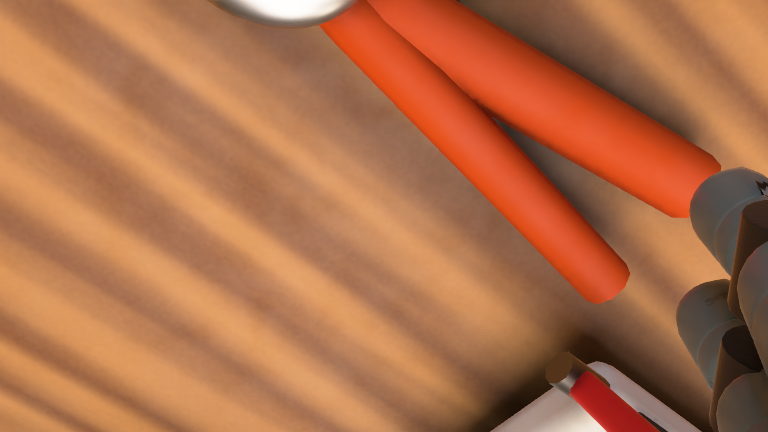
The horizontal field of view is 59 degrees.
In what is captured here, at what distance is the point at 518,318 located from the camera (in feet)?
1.209

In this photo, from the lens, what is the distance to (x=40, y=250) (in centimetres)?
33.6

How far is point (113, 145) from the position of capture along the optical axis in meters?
0.315

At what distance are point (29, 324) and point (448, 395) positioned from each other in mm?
229

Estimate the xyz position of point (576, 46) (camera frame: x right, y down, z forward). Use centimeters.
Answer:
(8.7, -7.6, 30.7)

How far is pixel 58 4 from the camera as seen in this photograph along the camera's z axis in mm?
288

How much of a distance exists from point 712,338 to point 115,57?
266mm

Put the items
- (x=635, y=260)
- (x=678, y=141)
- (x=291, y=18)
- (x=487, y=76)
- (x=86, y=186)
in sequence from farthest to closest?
(x=635, y=260)
(x=86, y=186)
(x=678, y=141)
(x=487, y=76)
(x=291, y=18)

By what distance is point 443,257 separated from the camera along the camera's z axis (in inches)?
13.78

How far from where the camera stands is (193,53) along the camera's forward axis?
29.9 centimetres

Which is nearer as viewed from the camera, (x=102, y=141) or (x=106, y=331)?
(x=102, y=141)

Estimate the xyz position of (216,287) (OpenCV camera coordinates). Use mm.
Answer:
(-86, 37, 350)

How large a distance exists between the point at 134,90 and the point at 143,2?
0.039m

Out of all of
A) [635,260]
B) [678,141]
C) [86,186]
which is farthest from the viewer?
[635,260]

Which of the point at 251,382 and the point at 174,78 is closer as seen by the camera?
the point at 174,78

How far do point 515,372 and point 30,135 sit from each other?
10.89 inches

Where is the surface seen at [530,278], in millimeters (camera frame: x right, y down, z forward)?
(77, 33, 358)

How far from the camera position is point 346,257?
34.7 centimetres

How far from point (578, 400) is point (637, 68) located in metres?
0.152

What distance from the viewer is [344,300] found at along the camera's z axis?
0.358 metres

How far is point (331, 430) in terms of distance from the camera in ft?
1.296

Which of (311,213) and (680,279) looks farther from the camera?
(680,279)

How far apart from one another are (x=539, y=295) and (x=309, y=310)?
12.3 centimetres
